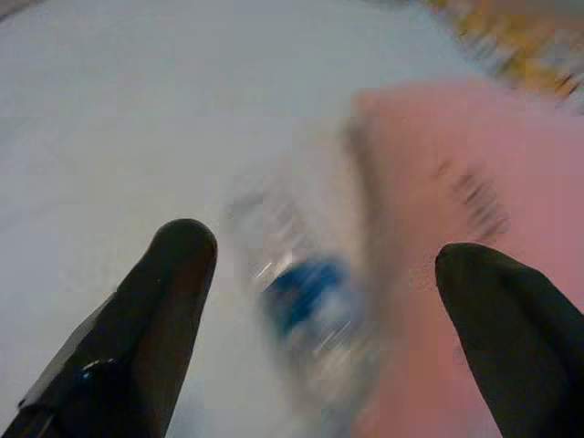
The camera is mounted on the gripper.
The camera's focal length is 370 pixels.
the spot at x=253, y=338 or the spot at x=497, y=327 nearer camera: The spot at x=497, y=327
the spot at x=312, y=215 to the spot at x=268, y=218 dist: 4.4 cm
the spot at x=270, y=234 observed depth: 32.2 cm
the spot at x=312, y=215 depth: 35.6 cm
